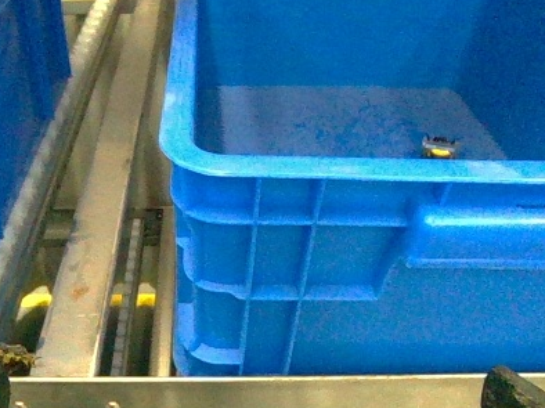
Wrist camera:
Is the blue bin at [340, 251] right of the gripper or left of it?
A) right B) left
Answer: A) right
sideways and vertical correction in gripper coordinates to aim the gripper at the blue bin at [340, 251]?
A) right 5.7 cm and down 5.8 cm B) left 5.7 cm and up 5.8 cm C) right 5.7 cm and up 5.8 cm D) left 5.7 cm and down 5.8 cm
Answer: A) right 5.7 cm and down 5.8 cm
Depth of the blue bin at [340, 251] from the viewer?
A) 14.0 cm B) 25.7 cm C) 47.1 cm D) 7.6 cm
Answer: B) 25.7 cm
